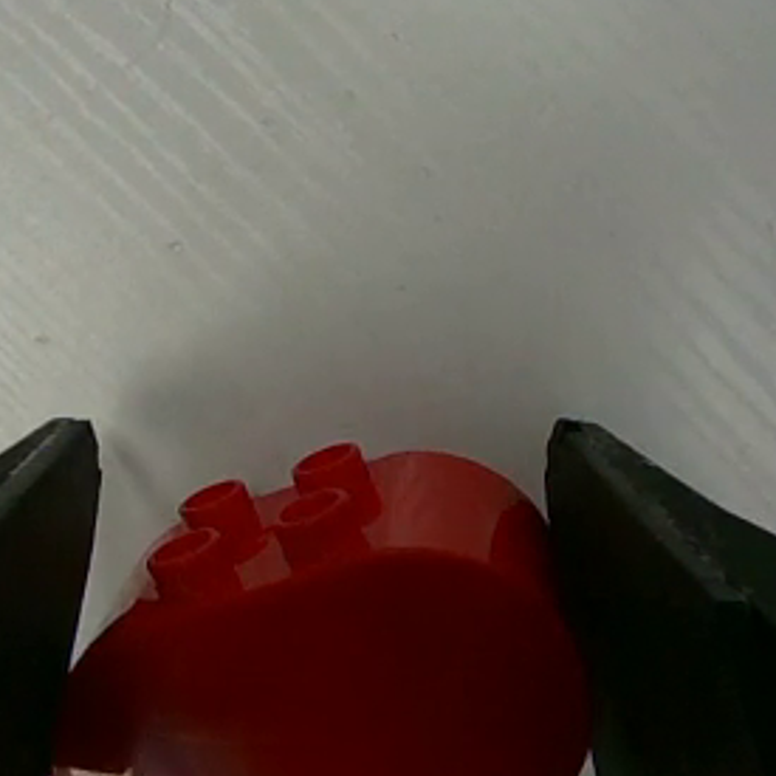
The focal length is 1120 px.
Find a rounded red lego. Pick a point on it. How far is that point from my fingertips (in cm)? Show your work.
Where the fingertips would meet: at (318, 445), depth ≈ 14.9 cm
Rounded red lego: at (331, 701), depth ≈ 11.9 cm
Ahead = object depth − fingertip depth = 11.9 − 14.9 = -3.0 cm
Right of the fingertips ≈ 0.1 cm
Down from the fingertips ≈ 2.3 cm
Distance = √(ahead² + right² + down²) = √((-3.0)² + 0.1² + 2.3²) = 3.8 cm
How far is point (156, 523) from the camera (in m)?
0.159
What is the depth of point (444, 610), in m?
0.117
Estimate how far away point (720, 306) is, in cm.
14.7
